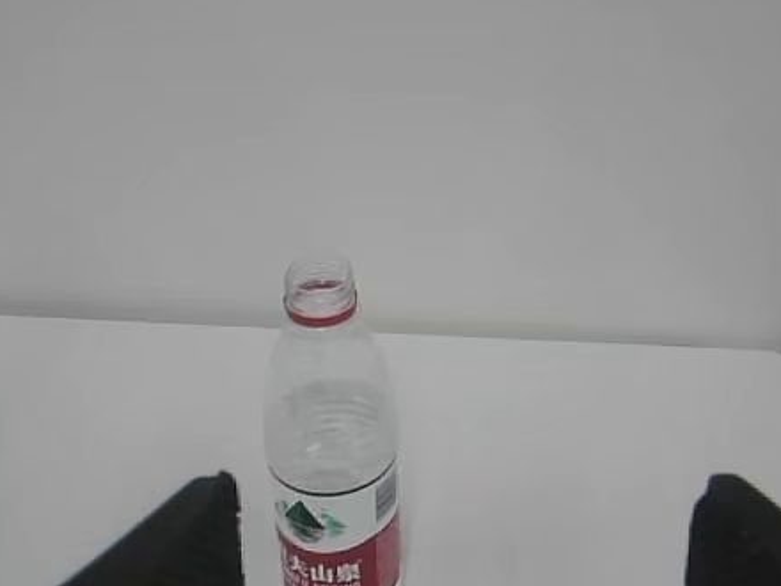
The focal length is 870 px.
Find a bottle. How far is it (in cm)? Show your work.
Position in the image: (334, 466)
Opposite edges: (264, 445), (394, 437)
Span in the image = √((394 − 264)² + (445 − 437)²) = 130 px
Physical span ≈ 5.9 cm
Distance from the camera = focal length × physical span ÷ span in the image = 870 × 5.9 ÷ 130 = 39.5 cm
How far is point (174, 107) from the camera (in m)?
0.605
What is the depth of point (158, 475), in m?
0.568
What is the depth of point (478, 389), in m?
0.651
